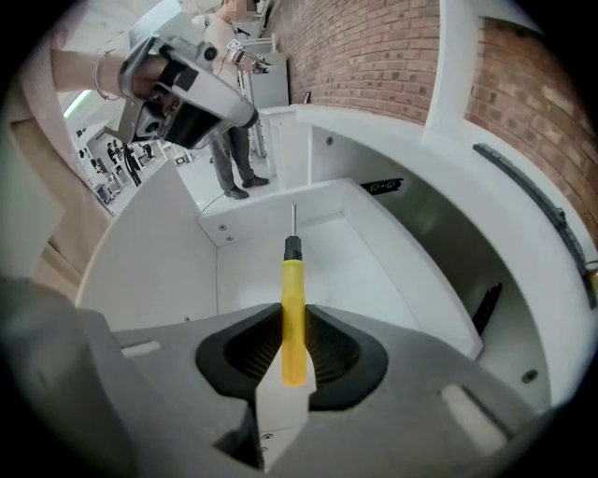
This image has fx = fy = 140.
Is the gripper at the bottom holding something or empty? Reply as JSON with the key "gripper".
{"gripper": "holding something"}
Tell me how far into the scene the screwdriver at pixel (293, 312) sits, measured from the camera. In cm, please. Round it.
Approximately 10 centimeters
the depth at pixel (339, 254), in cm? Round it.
Approximately 25 centimeters
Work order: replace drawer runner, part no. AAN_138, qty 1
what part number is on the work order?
The part number is AAN_138.
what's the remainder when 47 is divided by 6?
The remainder is 5, since 6 times 7 is 42.
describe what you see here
A gripper holds a yellow-handled tool over a white piece of furniture, with another handheld device at upper left, people in the background and a brick wall at upper right.
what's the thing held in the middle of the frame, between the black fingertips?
a yellow and black screwdriver
